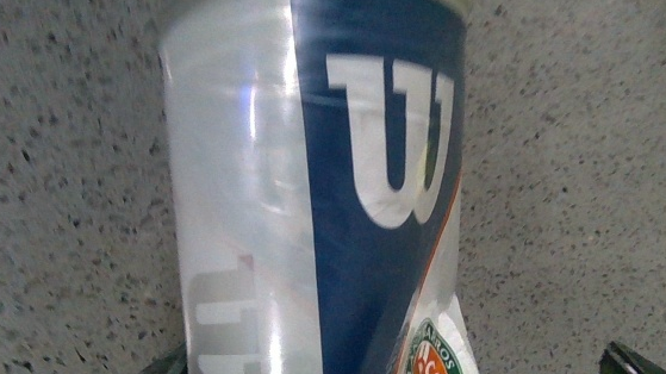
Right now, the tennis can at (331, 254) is 3.6 cm from the gripper tips.
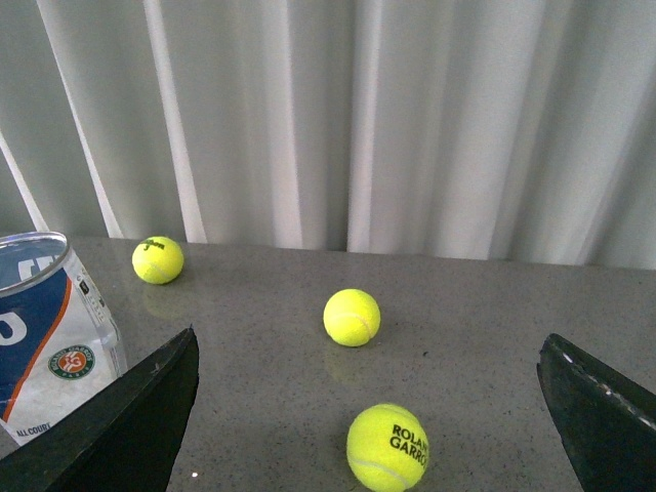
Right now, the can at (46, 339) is 22.8 cm from the gripper tips.
